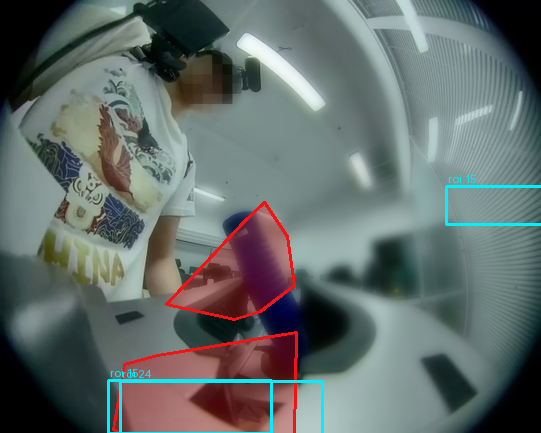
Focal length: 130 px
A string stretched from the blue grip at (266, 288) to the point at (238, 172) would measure 3.59 m.
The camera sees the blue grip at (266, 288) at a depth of 0.10 m.
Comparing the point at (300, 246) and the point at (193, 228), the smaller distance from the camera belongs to the point at (193, 228).
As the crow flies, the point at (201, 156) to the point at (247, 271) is 3.61 m.
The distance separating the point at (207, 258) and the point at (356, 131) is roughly 5.73 m.
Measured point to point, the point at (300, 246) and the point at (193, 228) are 4.04 m apart.
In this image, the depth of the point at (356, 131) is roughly 2.18 m.
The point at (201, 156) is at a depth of 2.81 m.
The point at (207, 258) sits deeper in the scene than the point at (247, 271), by 4.05 m.
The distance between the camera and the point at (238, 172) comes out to 3.33 m.
